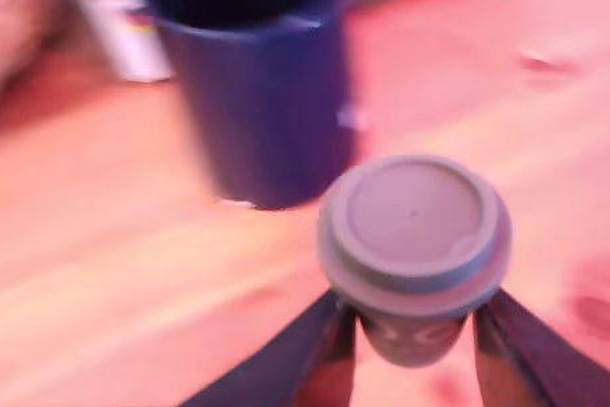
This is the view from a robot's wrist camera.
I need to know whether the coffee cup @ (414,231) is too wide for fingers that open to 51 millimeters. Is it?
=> No.
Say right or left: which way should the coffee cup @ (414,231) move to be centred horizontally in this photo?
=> Left.
